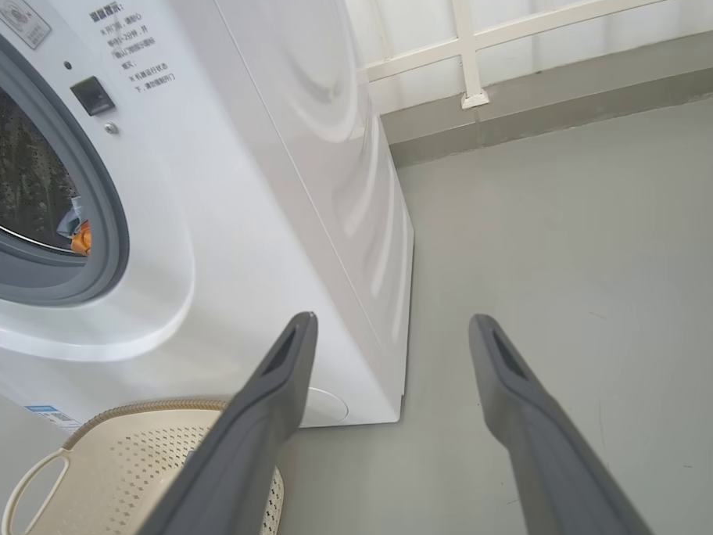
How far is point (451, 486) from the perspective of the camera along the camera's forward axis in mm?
404

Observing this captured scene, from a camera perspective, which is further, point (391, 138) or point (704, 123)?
point (391, 138)

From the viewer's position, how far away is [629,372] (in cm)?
41.8

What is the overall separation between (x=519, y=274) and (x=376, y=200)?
26.0cm

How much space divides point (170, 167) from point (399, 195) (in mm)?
460

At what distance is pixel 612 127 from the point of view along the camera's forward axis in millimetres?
782

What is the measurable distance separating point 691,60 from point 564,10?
0.297 m

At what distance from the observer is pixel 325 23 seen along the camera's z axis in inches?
16.36

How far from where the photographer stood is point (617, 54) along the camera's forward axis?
2.922 feet

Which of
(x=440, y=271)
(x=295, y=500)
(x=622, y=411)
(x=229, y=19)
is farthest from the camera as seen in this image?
(x=440, y=271)

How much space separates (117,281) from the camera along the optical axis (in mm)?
380

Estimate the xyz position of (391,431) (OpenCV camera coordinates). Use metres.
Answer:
(0.043, 0.204, 0.476)

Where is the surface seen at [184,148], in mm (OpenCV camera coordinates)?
(-111, -77, 249)

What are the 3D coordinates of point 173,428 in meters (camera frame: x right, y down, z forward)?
(-0.231, 0.204, 0.497)

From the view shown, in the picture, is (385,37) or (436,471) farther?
(385,37)

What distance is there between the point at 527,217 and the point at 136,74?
0.631 meters

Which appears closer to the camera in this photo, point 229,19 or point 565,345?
point 229,19

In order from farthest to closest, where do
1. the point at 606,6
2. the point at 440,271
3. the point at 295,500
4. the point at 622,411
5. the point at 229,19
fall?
the point at 606,6
the point at 440,271
the point at 295,500
the point at 622,411
the point at 229,19

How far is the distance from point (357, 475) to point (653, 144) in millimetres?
794

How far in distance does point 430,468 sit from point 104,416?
410mm

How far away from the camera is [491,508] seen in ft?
1.230

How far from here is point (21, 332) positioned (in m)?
0.462

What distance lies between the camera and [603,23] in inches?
34.03
